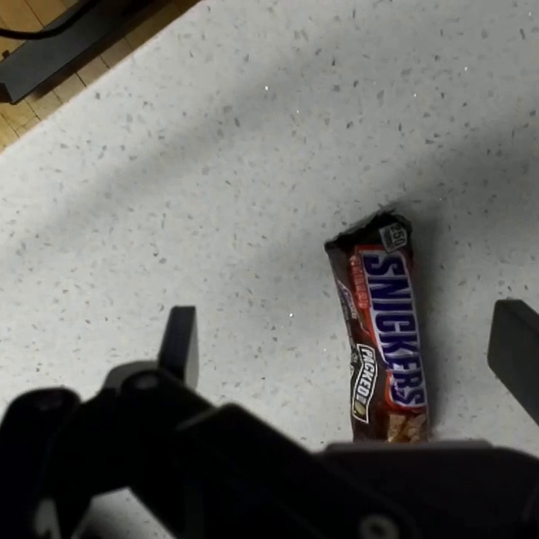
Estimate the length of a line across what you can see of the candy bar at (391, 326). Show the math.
Actual span ~ 3.2 cm
Endpoints: (346, 331), (419, 324)
Apparent span = sqrt((419 - 346)**2 + (331 - 324)**2) = 73 px
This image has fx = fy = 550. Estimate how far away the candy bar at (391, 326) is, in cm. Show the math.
Distance from the camera = focal length * actual span / apparent span = 550 * 3.2 / 73 = 24.1 cm
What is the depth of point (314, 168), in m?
0.234
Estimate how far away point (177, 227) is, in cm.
24.5
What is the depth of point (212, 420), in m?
0.094
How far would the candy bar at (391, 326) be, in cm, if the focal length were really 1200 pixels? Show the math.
Distance from the camera = focal length * actual span / apparent span = 1200 * 3.2 / 73 = 52.6 cm
